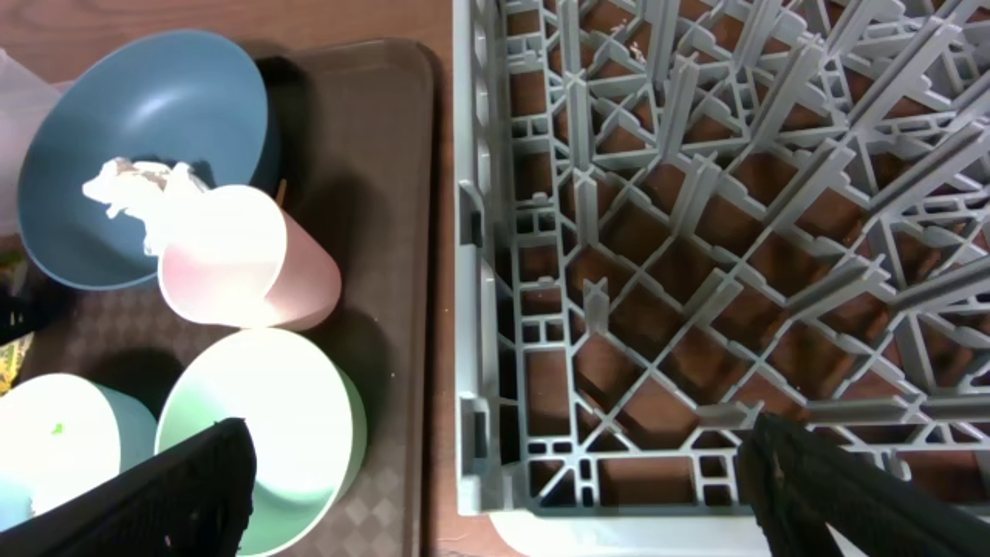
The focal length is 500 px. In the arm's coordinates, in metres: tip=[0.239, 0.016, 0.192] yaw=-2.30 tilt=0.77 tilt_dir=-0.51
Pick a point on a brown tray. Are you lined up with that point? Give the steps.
Brown tray: pixel (348, 92)
Where the gripper would land if it went straight down: (563, 450)
Gap right in the image ≈ -0.153 m
Gap up in the image ≈ 0.259 m
Image right, in the arm's axes = (cos(yaw), sin(yaw)) = (cos(-2.30), sin(-2.30)) = (-0.666, -0.746)
Image up, in the arm's axes = (-sin(yaw), cos(yaw)) = (0.746, -0.666)
Move = gap right × image right + gap up × image up = -0.153 × (-0.666, -0.746) + 0.259 × (0.746, -0.666) = (0.295, -0.058) m
Goal = tip + move = (0.239, 0.016) + (0.295, -0.058) = (0.534, -0.042) m
Length of the move = √(0.295² + (-0.058)²) = 0.301 m
Lined up (within 0.02 m)? 0.301 ≥ 0.02, so no
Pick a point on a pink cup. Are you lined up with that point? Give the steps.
Pink cup: pixel (249, 276)
Where the gripper would land if it went straight down: (563, 450)
Gap right in the image ≈ -0.178 m
Gap up in the image ≈ 0.097 m
Image right, in the arm's axes = (cos(yaw), sin(yaw)) = (cos(-2.30), sin(-2.30)) = (-0.666, -0.746)
Image up, in the arm's axes = (-sin(yaw), cos(yaw)) = (0.746, -0.666)
Move = gap right × image right + gap up × image up = -0.178 × (-0.666, -0.746) + 0.097 × (0.746, -0.666) = (0.191, 0.068) m
Goal = tip + move = (0.239, 0.016) + (0.191, 0.068) = (0.430, 0.084) m
Length of the move = √(0.191² + 0.068²) = 0.203 m
Lined up (within 0.02 m)? 0.203 ≥ 0.02, so no
